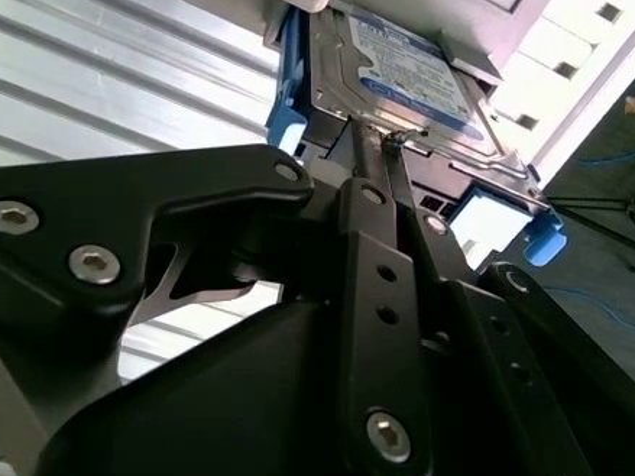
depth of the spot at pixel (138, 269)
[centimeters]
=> approx. 7.6 centimeters
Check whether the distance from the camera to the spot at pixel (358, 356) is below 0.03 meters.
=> nope
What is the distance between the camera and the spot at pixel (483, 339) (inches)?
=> approx. 3.5 inches
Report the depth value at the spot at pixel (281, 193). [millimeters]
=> approx. 107 millimeters
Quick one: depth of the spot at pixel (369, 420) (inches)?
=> approx. 2.6 inches
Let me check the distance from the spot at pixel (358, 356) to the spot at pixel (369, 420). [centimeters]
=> approx. 0.9 centimeters
